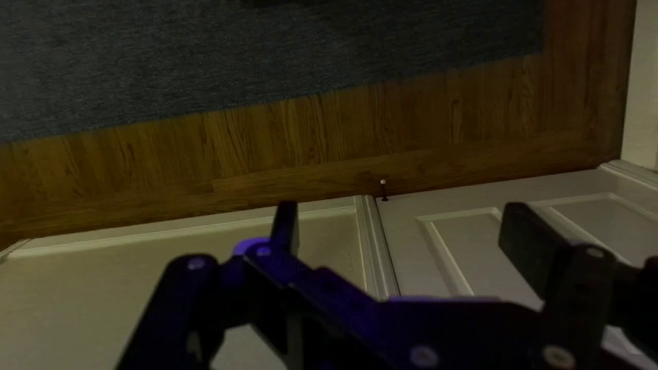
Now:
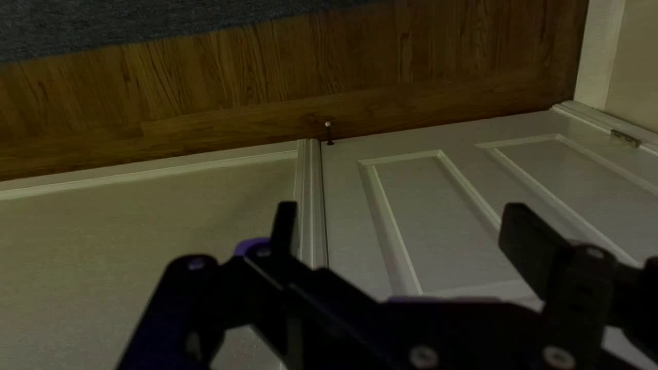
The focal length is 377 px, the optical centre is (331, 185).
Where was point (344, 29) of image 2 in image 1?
[399, 97]
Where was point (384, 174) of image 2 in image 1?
[444, 230]
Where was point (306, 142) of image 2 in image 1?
[362, 198]
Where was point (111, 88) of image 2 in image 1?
[189, 150]
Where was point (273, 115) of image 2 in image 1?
[331, 173]
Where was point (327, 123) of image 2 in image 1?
[382, 181]
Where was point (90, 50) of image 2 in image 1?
[175, 117]
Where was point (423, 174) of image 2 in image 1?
[482, 231]
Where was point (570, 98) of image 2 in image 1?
[618, 158]
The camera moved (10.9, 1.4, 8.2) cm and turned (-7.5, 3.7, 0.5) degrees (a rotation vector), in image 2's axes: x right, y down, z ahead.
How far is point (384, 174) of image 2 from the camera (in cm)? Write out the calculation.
In image 1: (444, 230)
Lens distortion: small
Corrected for the turn = (444, 230) rotated by (7.5, -3.7, -0.5) degrees = (417, 179)
Shift in x = 417 - 384 = 33 px
Pixels from centre = 417 - 331 = 86 px
Depth = (focal length · move right - pixels from centre · move ahead) / shift = (377 · 10.9 - 86 · 8.2) / 33 = (4109.3 - 705.2) / 33 = 3404.1 / 33 = 103.2 cm
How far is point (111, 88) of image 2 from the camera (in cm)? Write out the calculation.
In image 1: (189, 150)
Lens distortion: small
Corrected for the turn = (189, 150) rotated by (7.5, -3.7, -0.5) degrees = (157, 99)
Shift in x = 157 - 111 = 46 px
Pixels from centre = 157 - 331 = -174 px
Depth = (focal length · move right - pixels from centre · move ahead) / shift = (377 · 10.9 - (-174) · 8.2) / 46 = (4109.3 - (-1426.8)) / 46 = 5536.1 / 46 = 120.4 cm
